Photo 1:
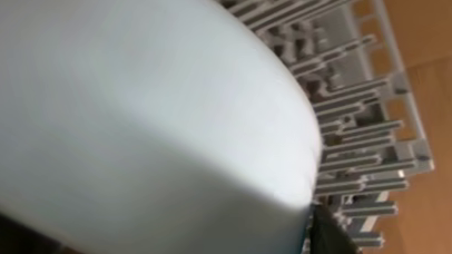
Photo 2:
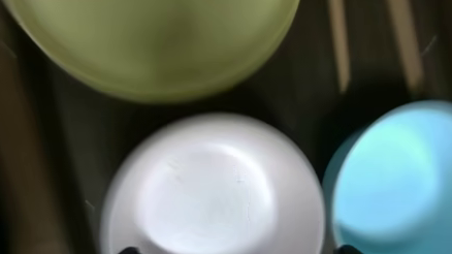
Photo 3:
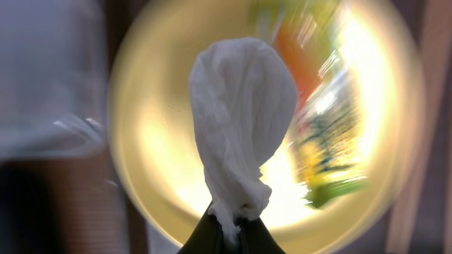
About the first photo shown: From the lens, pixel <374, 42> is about 45 centimetres away.
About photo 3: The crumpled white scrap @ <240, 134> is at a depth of 9 centimetres.
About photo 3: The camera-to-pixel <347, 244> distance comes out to 18 centimetres.
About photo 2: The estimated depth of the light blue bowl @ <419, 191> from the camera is 24 centimetres.
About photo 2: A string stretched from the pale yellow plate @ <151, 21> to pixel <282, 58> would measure 9 centimetres.
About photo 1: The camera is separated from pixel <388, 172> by 45 centimetres.
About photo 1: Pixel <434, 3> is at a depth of 45 centimetres.
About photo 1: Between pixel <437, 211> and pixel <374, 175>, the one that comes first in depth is pixel <374, 175>.
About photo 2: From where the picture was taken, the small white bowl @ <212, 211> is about 22 centimetres away.
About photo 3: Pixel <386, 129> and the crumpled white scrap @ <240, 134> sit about 12 centimetres from each other.
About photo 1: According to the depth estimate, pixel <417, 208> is 56 centimetres from the camera.
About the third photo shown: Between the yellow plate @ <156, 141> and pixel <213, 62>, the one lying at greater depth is the yellow plate @ <156, 141>.
